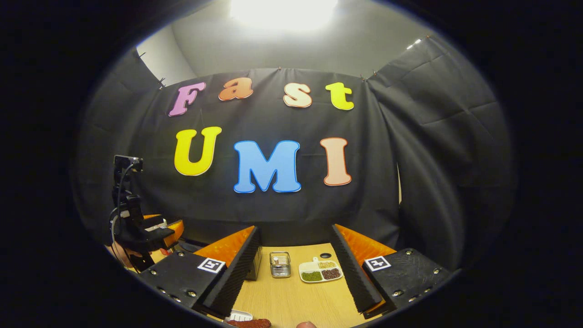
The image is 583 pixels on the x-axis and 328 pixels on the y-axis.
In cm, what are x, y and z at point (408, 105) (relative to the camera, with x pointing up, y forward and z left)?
(43.5, 61.3, -71.8)

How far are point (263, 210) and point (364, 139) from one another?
756 millimetres

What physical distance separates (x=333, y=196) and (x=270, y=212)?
347mm

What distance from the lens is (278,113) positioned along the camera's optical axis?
2.643 ft

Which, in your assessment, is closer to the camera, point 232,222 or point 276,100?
point 232,222

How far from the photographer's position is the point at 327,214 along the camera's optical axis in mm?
732

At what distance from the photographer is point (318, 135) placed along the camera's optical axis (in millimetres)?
805

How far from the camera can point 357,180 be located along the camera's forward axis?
0.78 meters

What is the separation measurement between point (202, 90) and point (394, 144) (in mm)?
1385

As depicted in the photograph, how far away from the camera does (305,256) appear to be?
55.5cm

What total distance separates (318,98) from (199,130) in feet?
2.59

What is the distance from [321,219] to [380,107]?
93.6 centimetres

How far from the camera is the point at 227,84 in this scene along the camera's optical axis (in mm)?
809

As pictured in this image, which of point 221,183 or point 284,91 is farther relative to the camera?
point 284,91

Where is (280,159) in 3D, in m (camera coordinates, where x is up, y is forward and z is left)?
(0.044, 0.756, 0.063)

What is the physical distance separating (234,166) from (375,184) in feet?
2.63

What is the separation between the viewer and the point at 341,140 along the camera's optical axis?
813 mm

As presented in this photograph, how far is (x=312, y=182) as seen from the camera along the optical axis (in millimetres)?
756

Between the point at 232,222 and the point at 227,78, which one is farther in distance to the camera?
the point at 227,78

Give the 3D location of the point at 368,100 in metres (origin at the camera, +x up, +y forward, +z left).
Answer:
(0.541, 0.858, -0.548)

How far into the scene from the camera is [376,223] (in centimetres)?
71.5
